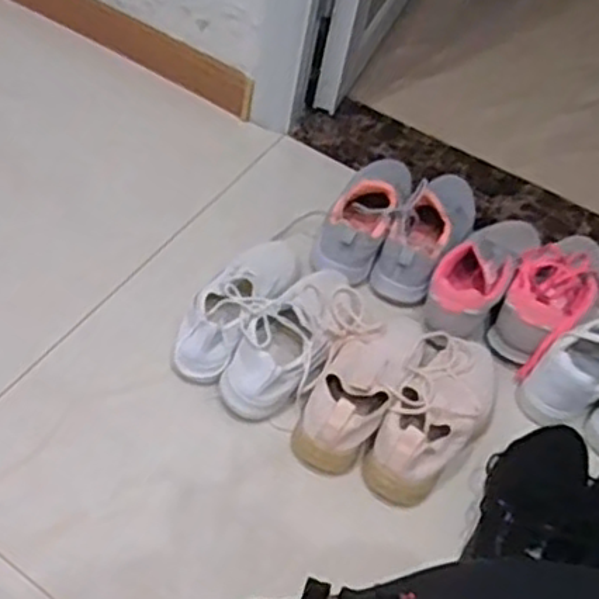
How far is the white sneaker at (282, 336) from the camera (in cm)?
99.6
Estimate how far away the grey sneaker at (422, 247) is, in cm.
113.3
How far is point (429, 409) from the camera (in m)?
0.902
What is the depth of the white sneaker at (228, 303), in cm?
104.6
